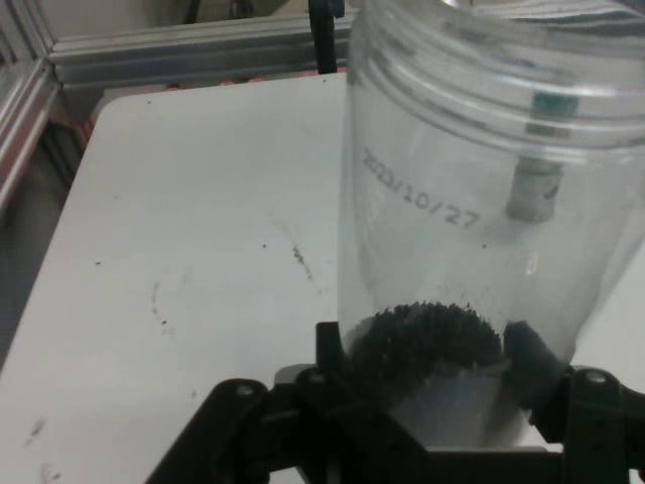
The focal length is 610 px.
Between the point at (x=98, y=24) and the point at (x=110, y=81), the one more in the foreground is the point at (x=110, y=81).
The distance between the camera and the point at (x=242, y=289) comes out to 470 mm.
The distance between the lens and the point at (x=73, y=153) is 974 mm.
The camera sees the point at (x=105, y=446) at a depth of 391 mm.
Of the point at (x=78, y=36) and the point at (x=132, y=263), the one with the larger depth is the point at (x=78, y=36).
